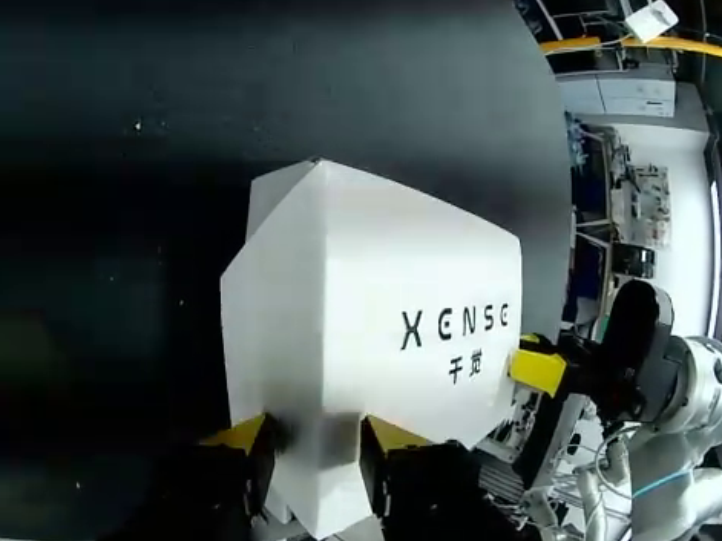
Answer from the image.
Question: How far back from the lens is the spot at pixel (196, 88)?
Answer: That's 10.2 centimetres.

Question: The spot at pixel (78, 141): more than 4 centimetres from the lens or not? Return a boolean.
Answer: True

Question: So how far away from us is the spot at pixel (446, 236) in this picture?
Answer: I'd estimate 14.0 centimetres.

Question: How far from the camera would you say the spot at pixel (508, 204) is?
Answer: Close to 30.8 centimetres.

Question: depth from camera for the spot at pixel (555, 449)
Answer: Estimated at 120.2 centimetres.

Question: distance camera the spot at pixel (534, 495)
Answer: Somewhere near 130.8 centimetres.

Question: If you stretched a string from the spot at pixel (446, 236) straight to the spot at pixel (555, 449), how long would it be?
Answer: Roughly 166.4 centimetres.

